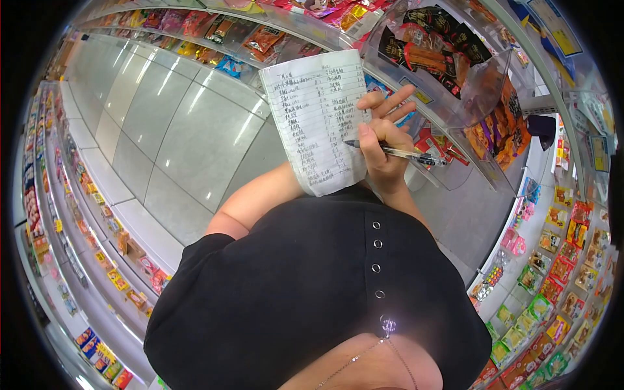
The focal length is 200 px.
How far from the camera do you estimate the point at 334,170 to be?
280 mm

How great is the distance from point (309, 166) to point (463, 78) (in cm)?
43.9

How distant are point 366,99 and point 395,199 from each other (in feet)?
0.50

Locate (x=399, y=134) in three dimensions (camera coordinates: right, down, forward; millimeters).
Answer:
(96, -76, 213)

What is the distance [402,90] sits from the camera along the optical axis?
226 millimetres

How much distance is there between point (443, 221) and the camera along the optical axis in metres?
1.29

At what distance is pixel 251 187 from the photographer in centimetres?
30.7

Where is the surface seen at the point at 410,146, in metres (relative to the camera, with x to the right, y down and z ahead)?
(0.113, -0.065, 0.221)

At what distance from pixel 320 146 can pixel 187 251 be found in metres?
0.23

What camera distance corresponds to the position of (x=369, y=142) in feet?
0.73

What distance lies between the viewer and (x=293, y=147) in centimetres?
25.0

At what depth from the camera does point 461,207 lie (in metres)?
1.25

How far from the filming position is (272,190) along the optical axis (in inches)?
11.79

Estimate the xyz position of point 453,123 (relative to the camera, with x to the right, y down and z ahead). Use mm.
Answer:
(317, -179, 366)

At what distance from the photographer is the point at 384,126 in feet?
0.69

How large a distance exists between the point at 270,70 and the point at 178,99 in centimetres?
150.4

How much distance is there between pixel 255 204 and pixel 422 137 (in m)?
0.61

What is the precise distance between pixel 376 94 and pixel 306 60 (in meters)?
0.11
